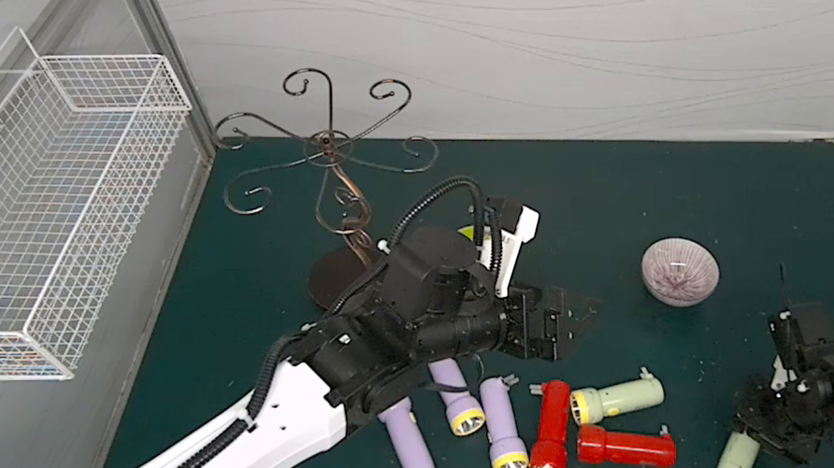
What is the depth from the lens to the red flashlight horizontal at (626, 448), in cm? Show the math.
Edges: (580, 441), (672, 454)
Physical size ~ 11.6 cm
Apparent size = sqrt((672 - 580)**2 + (454 - 441)**2) = 93 px
Focal length ~ 680 px
Depth = focal length * physical size / apparent size = 680 * 11.6 / 93 = 84.8 cm
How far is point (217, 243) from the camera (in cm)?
109.1
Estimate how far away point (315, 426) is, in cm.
49.3
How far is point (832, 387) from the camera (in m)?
0.650
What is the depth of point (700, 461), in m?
0.871
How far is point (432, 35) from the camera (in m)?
1.094
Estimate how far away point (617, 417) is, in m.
0.889
